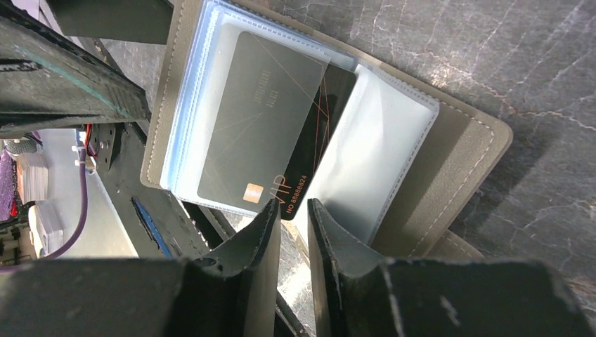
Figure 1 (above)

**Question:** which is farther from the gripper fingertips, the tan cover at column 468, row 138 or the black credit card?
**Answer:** the tan cover

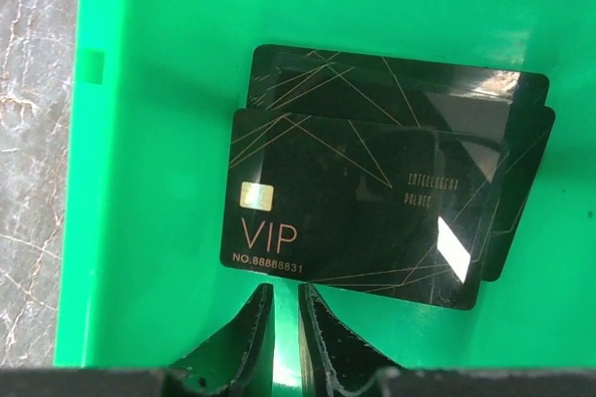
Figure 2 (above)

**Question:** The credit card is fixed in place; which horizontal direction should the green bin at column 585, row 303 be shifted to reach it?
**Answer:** left

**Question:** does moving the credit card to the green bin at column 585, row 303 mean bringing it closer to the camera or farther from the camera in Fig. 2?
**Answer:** closer

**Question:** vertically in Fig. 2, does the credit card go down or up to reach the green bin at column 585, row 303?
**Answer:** down

